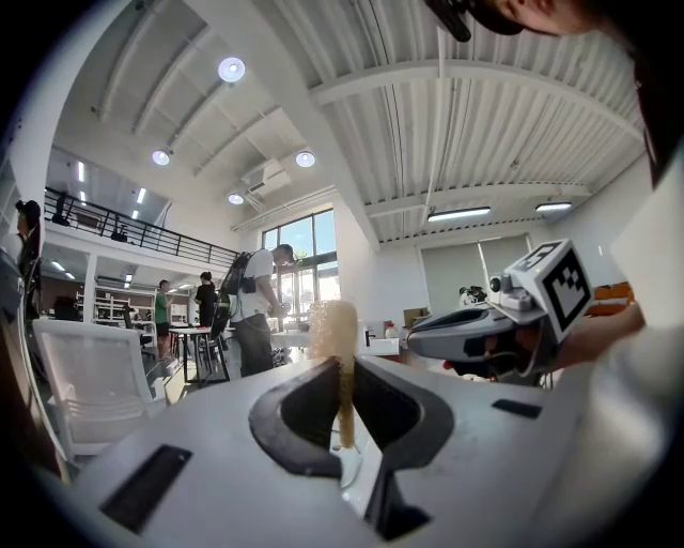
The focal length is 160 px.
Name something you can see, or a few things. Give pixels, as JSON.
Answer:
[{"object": "tall windows", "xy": [304, 247]}]

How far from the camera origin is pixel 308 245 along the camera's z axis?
5430mm

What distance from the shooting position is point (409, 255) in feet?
13.46

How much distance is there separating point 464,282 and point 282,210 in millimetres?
6207

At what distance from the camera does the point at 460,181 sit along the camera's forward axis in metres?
2.04

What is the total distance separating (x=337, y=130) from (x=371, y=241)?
2.58 m

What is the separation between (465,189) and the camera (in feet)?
7.05

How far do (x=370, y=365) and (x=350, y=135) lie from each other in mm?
2021

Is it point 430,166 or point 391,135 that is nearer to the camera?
point 391,135

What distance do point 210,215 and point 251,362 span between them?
605.1 cm

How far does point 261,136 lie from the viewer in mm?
3323

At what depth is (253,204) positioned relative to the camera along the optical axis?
17.355 ft

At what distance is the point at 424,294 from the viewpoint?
380.5 centimetres

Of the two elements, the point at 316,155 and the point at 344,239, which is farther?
the point at 344,239

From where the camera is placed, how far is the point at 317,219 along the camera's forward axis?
18.002 feet

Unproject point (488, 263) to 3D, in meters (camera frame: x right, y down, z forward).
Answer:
(3.860, -0.255, 3.387)

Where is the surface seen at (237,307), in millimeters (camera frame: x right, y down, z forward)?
(-889, 289, 1187)

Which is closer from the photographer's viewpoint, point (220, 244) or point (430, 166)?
point (430, 166)
